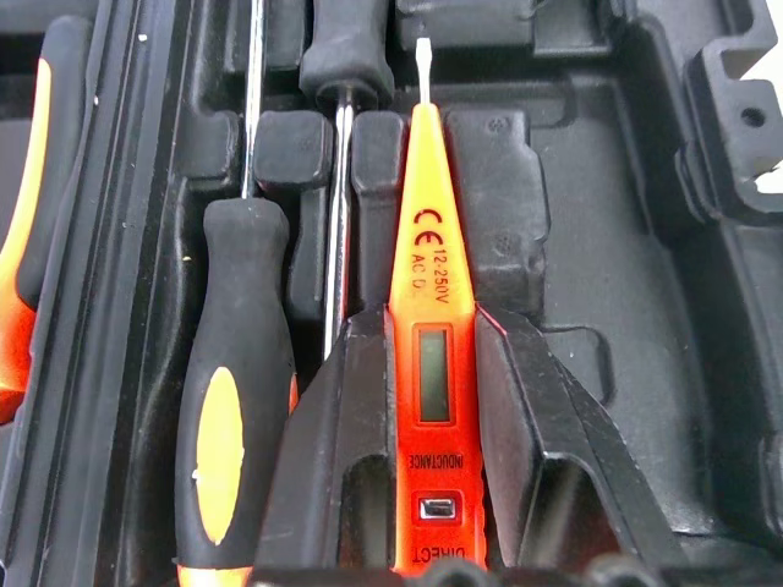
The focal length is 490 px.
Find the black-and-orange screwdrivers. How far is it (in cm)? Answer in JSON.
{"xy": [233, 416], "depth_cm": 9.4}
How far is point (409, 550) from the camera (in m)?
0.086
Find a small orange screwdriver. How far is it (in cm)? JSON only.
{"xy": [430, 354], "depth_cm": 9.1}
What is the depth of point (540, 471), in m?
0.060
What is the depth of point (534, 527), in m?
0.065
